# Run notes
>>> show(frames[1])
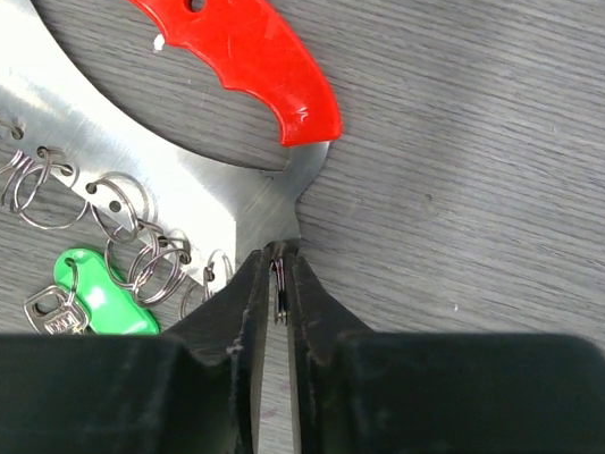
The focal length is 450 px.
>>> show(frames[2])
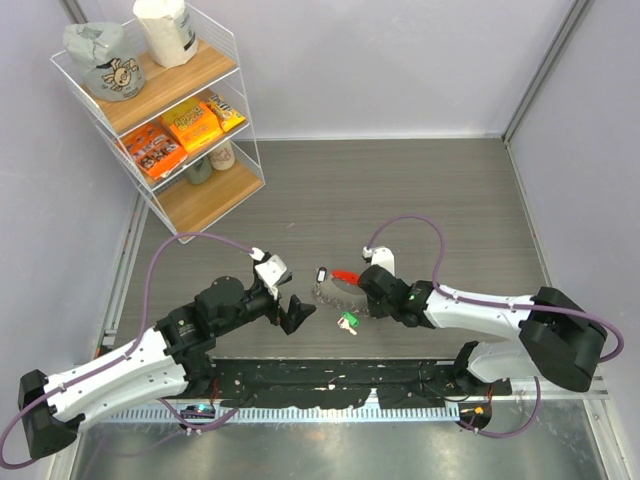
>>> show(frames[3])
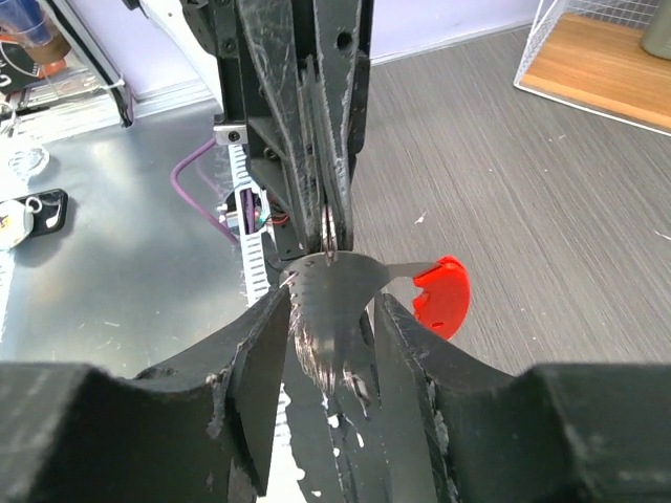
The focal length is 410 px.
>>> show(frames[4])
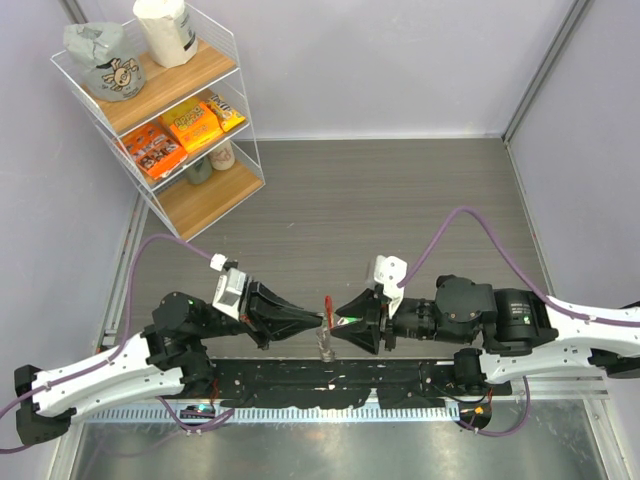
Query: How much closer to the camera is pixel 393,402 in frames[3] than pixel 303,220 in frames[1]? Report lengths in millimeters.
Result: 52 mm
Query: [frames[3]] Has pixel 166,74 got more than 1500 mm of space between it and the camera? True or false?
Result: false
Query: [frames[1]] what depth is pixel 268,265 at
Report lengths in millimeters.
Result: about 144 mm
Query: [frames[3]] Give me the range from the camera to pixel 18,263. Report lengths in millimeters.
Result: about 588 mm
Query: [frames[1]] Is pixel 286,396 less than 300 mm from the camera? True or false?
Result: true
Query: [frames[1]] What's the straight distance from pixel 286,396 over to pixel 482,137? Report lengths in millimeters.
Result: about 115 mm
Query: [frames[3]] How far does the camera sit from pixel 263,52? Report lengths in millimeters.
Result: about 152 mm
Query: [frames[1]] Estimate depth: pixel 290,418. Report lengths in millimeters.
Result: about 172 mm
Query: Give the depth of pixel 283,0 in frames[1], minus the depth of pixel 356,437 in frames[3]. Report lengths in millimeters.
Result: -293 mm
